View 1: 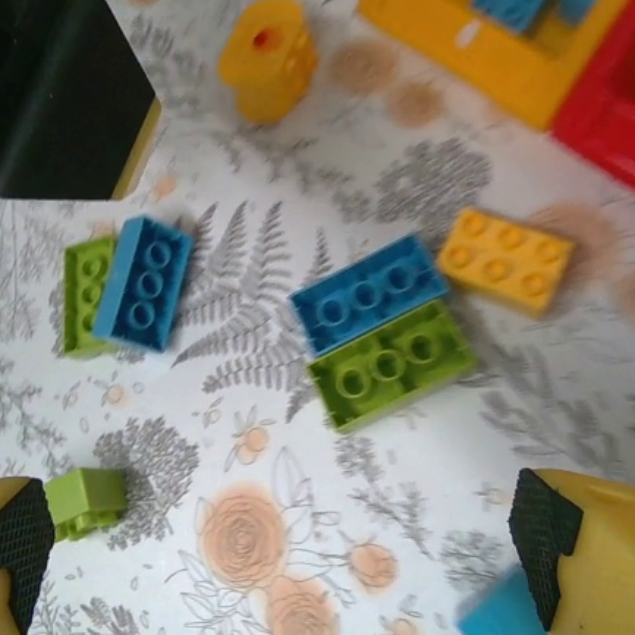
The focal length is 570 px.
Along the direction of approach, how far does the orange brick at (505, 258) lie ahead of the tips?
0.152 m
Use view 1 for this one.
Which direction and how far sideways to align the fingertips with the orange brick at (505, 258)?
right 0.097 m
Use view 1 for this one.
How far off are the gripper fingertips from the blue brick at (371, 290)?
0.173 m
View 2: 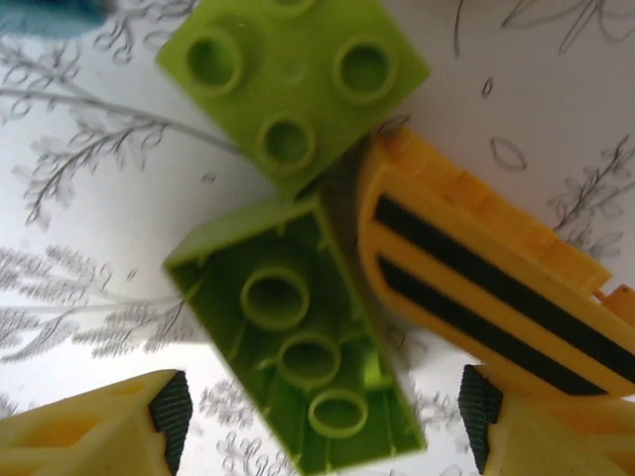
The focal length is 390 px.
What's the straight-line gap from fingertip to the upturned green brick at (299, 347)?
0.016 m
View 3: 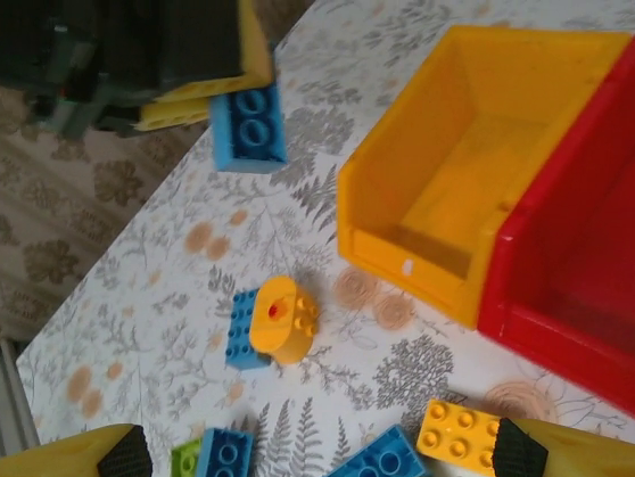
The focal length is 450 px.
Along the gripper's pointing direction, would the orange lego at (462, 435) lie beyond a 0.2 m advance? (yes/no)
no
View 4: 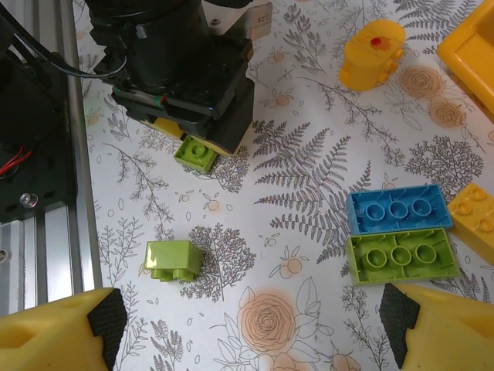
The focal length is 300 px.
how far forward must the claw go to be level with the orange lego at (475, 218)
0.105 m
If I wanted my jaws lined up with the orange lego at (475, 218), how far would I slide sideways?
right 0.155 m
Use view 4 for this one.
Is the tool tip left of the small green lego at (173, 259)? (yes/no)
no
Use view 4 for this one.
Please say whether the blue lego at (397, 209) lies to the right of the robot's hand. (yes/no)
yes
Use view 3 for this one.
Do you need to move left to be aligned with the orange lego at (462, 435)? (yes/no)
no
